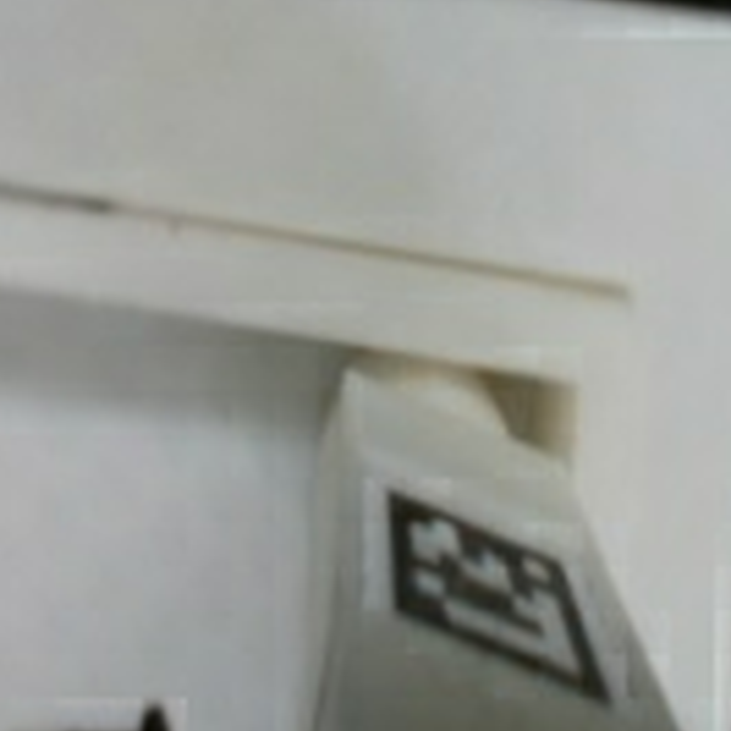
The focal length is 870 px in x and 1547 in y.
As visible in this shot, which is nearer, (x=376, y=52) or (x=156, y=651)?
(x=376, y=52)

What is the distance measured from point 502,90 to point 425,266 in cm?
1.6

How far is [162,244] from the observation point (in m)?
0.115

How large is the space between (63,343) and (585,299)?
0.083m

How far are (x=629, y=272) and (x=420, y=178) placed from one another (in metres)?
0.029

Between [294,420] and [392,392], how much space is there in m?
0.027

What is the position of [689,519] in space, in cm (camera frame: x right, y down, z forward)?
(4.5, 1.2, 11.9)

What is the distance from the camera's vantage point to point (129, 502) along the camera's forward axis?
0.146 meters

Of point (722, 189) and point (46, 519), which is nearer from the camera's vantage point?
point (722, 189)

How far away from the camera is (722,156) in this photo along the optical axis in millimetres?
113

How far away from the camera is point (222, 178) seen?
0.373 feet

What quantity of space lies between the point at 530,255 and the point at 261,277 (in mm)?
36

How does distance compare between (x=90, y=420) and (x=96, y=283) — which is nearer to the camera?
(x=96, y=283)

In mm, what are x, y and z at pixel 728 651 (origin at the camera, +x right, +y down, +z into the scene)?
(52, 23, 122)

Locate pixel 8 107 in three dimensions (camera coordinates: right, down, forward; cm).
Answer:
(-4.5, -1.8, 11.3)

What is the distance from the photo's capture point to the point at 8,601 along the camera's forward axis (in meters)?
0.148

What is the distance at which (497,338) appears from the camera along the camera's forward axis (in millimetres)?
117

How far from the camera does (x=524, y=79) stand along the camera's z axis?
4.41 inches

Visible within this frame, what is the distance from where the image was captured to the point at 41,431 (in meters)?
0.144

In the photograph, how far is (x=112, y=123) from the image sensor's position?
0.371ft

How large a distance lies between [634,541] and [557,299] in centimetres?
2.2
